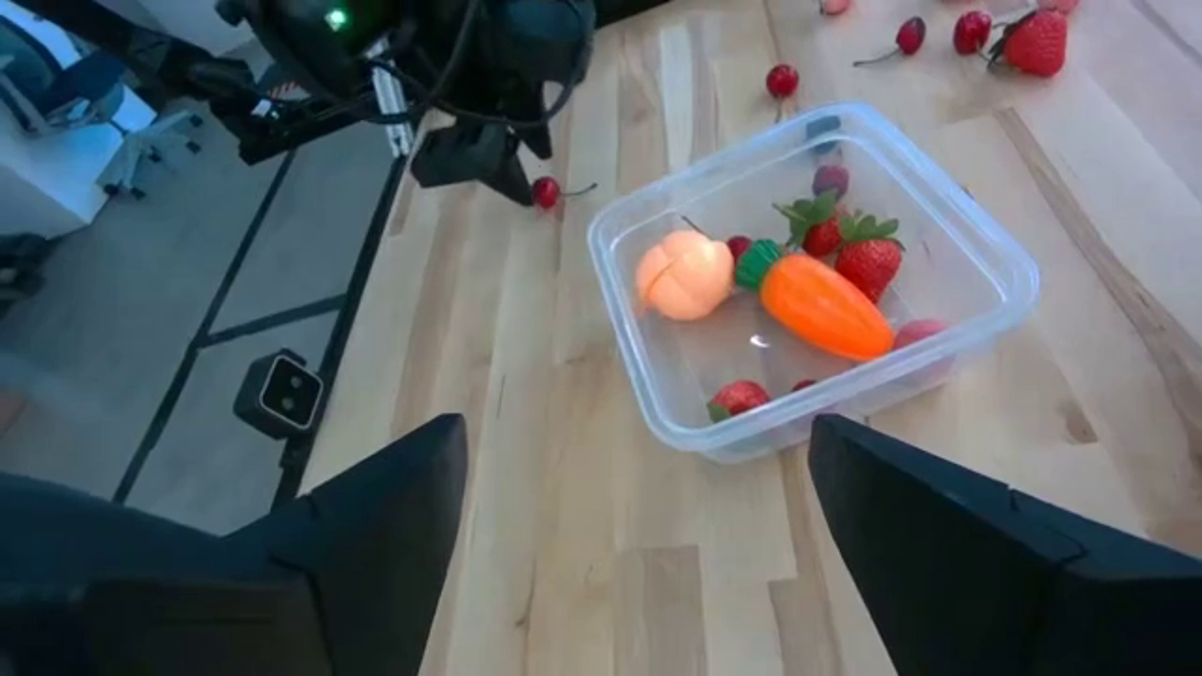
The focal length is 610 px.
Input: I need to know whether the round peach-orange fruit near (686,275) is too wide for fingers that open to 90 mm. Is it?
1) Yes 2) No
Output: 2) No
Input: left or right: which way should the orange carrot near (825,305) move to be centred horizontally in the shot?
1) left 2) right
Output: 1) left
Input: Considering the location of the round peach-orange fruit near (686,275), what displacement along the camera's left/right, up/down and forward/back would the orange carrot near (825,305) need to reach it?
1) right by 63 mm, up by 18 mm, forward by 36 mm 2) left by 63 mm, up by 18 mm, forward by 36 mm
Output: 2) left by 63 mm, up by 18 mm, forward by 36 mm
